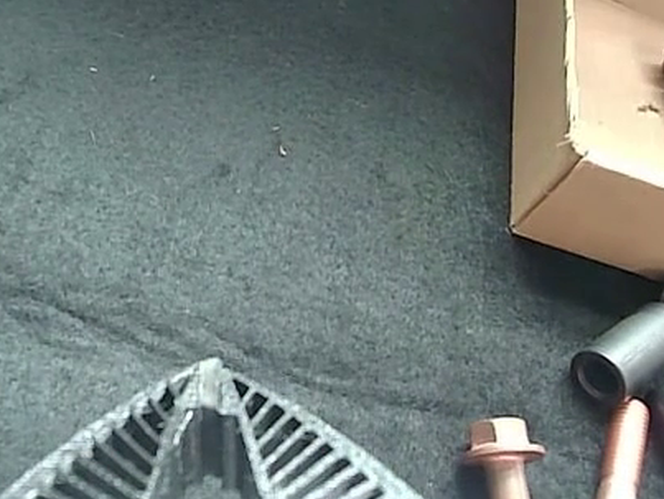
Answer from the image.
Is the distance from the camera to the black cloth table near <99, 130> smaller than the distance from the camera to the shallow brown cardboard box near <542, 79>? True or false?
True
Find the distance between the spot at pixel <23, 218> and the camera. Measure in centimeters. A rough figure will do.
Approximately 18 cm
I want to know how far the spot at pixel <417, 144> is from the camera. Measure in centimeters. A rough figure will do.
Approximately 25 cm
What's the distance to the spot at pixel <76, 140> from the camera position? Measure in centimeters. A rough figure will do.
Approximately 20 cm
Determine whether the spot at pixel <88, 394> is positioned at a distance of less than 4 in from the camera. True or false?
False
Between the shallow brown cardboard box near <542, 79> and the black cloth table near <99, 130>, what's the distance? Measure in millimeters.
Approximately 141 mm
